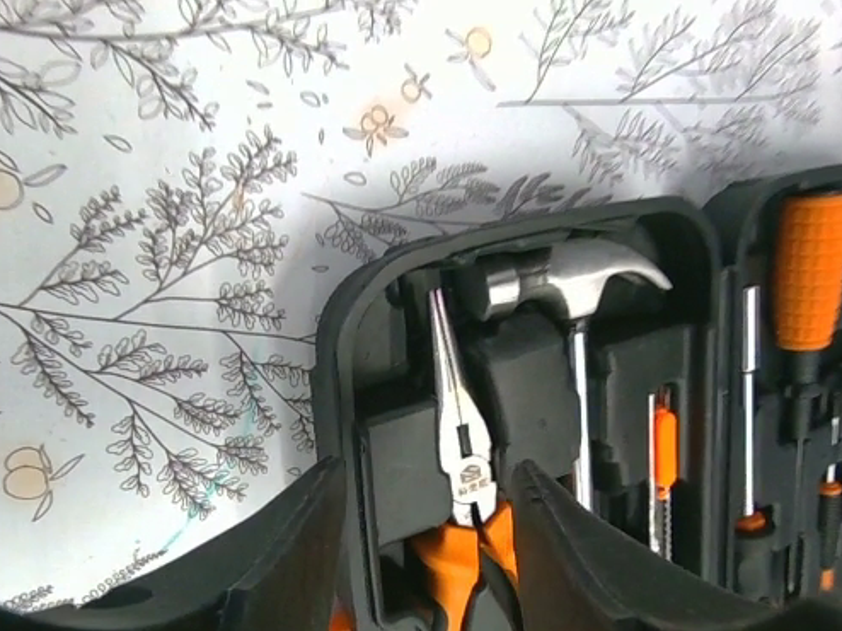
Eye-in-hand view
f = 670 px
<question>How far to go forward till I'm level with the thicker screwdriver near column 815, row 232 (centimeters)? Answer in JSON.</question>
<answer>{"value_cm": 12.8}</answer>
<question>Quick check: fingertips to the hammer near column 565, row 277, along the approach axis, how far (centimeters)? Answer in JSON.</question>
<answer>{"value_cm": 7.2}</answer>
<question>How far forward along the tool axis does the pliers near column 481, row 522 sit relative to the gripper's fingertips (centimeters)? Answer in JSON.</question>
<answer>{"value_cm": 1.9}</answer>
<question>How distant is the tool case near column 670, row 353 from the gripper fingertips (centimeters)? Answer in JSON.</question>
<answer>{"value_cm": 12.0}</answer>
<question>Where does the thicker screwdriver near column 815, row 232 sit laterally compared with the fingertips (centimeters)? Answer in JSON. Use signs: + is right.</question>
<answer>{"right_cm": 14.9}</answer>
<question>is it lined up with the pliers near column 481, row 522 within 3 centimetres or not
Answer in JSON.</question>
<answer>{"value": false}</answer>
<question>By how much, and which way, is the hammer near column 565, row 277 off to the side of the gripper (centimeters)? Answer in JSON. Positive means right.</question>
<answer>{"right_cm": 4.1}</answer>
